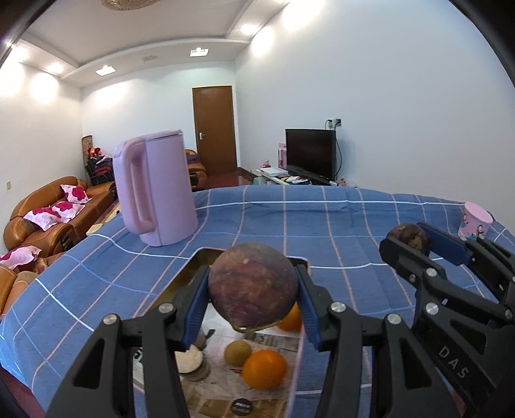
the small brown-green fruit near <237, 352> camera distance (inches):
6
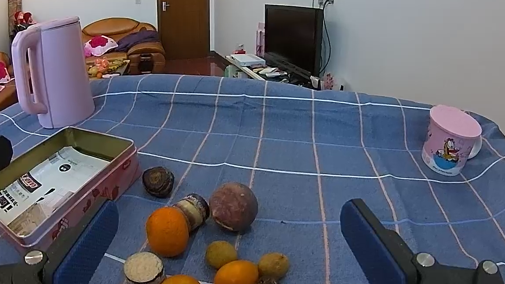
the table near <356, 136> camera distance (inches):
17
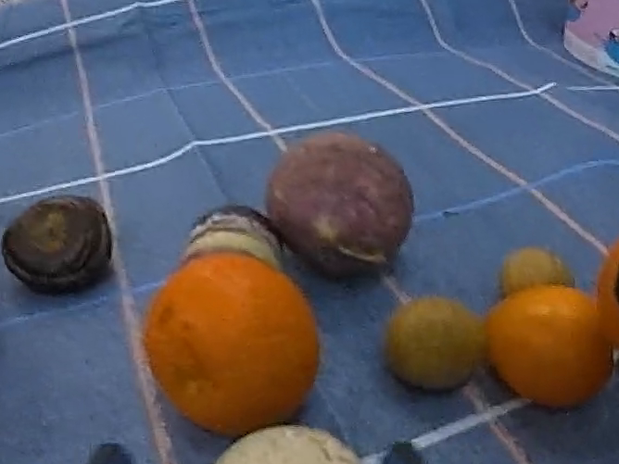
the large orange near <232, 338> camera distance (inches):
5
